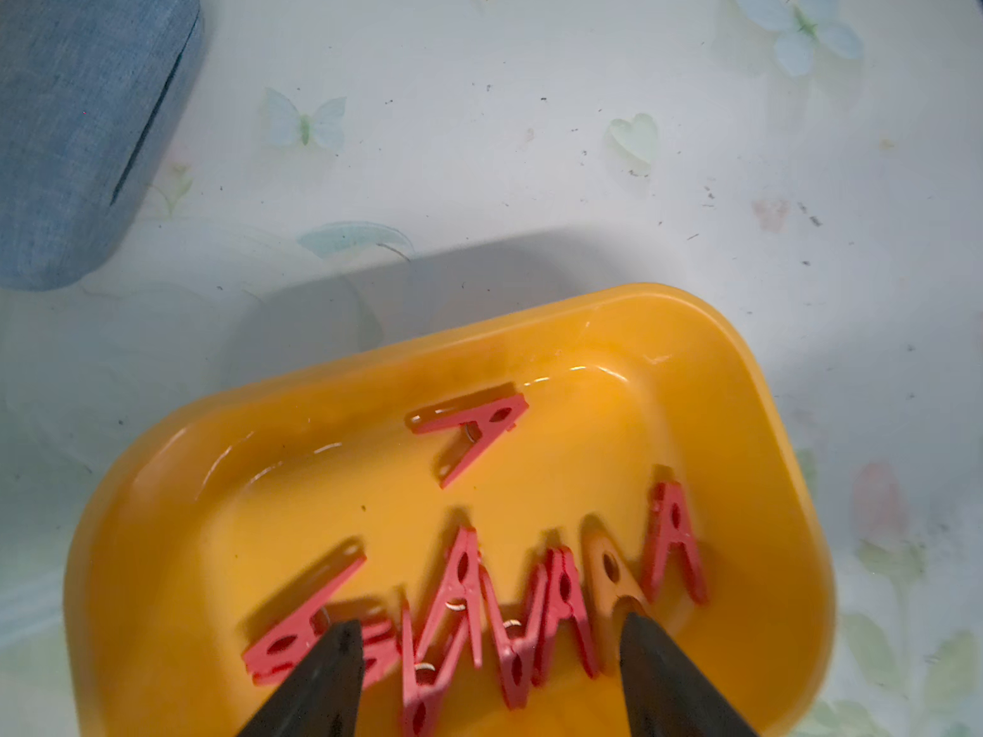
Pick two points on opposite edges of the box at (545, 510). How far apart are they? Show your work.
True span ≈ 24.2 cm
Edge pixels: (85, 510), (814, 510)
Apparent span = 814 - 85 = 729 px
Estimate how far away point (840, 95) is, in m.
0.32
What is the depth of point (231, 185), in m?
0.21
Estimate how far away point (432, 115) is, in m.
0.24
